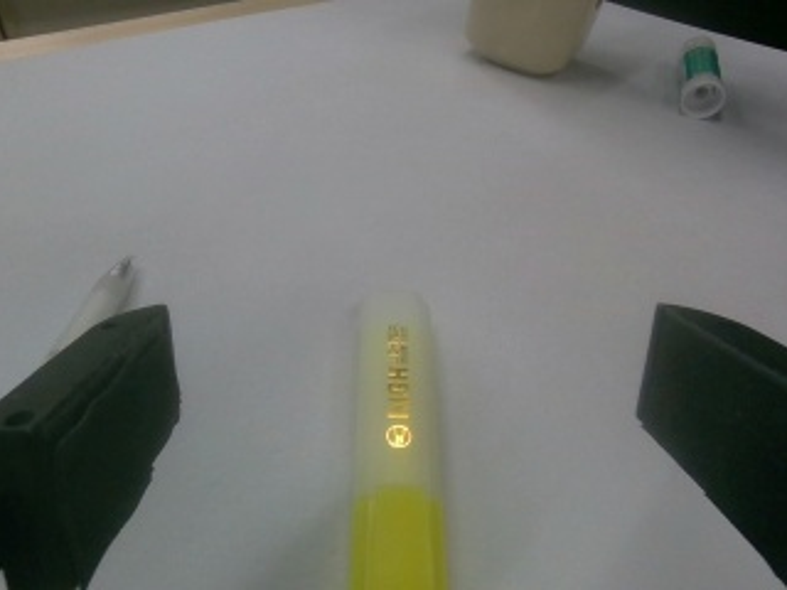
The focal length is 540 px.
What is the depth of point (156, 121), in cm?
30.7
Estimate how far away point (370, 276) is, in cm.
22.5
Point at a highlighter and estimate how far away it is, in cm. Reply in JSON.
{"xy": [397, 431], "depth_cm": 15.6}
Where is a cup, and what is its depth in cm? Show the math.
Position in the image: (529, 30)
Edges: (468, 38), (586, 38)
Span in the image = 586 - 468 = 118 px
Physical span ~ 8.5 cm
Distance = focal length * physical span / span in the image = 540 * 8.5 / 118 = 38.9 cm
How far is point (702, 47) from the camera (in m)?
0.379
